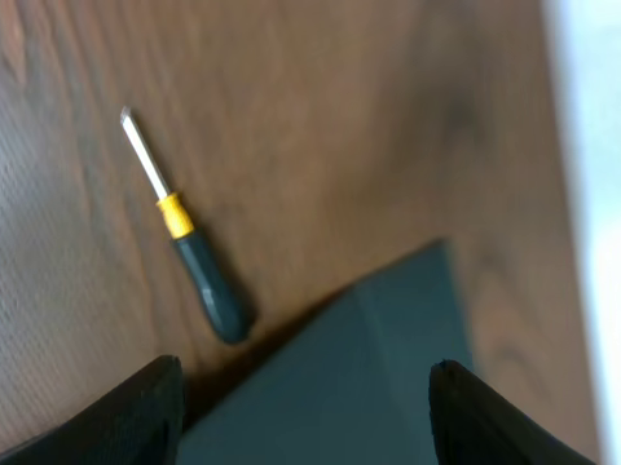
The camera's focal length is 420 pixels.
Of the pair the point at 106,195 and the point at 423,423, the one farther out is the point at 423,423.
The segment joining the point at 515,395 and the point at 423,423 has a length of 10 cm.
Looking through the camera, the point at 493,447 is about 6 cm away.
The point at 515,395 lies at roughly 38 cm from the camera.
